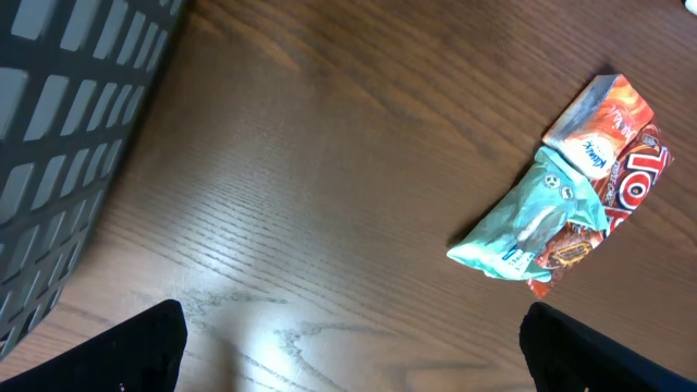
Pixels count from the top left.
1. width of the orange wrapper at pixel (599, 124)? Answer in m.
0.073 m.
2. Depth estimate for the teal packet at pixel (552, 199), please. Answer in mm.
281 mm.
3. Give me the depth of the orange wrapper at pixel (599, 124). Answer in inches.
11.0 in.
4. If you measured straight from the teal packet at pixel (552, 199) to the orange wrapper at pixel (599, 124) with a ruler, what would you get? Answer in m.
0.070 m.
